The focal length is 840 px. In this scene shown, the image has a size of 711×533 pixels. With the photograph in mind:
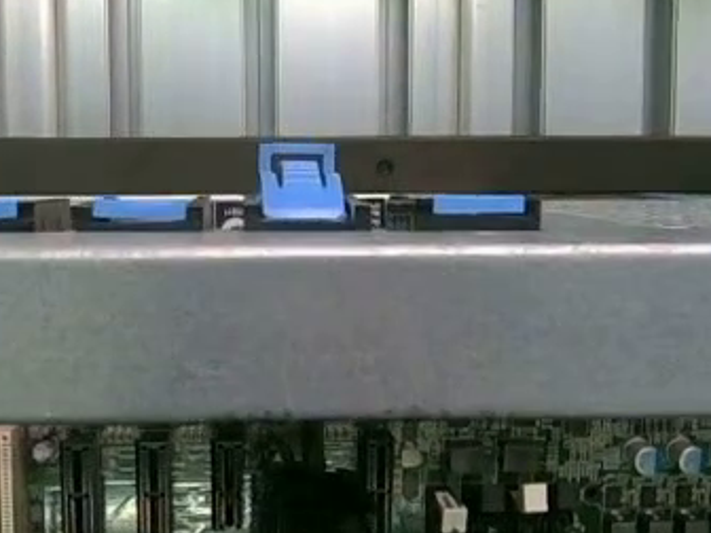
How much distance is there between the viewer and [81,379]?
7.6 cm

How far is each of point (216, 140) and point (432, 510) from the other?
11.8cm

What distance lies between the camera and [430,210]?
0.329 ft

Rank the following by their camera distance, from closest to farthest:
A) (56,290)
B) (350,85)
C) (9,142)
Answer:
1. (56,290)
2. (9,142)
3. (350,85)

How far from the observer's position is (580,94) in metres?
0.254

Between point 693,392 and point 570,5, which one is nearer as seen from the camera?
point 693,392

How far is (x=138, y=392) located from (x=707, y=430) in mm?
212

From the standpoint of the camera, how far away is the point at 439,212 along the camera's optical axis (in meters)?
0.100

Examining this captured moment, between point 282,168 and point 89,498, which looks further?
point 89,498

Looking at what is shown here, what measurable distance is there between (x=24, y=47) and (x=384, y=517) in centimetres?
16.8

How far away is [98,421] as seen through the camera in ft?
0.253

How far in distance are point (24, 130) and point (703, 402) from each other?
0.201 meters

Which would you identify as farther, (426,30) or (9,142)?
(426,30)

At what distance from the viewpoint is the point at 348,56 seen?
0.243 metres

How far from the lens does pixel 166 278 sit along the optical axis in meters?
0.076

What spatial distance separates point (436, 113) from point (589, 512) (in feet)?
0.403

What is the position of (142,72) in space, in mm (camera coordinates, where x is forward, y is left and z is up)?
(234, 61, 56)

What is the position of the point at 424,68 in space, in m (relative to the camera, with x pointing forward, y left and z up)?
(0.246, -0.020, 0.058)

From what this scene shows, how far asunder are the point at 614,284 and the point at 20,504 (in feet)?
0.627

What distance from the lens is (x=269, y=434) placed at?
0.232m

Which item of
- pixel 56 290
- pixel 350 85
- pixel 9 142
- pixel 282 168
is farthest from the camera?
pixel 350 85

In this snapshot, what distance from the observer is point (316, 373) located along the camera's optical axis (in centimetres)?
7.9

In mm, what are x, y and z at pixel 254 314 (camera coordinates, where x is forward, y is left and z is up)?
(78, 9, -4)
